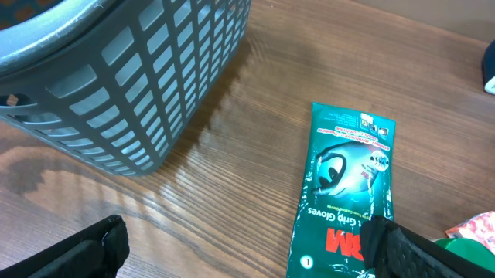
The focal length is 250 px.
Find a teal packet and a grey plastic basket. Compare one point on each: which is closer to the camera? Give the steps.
Teal packet: at (346, 192), depth ≈ 35.5 cm
Grey plastic basket: at (107, 82), depth ≈ 16.5 cm
Comparison: 16.5 < 35.5
Answer: grey plastic basket
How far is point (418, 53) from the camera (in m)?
0.52
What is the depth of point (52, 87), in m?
0.14
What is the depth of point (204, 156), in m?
0.39
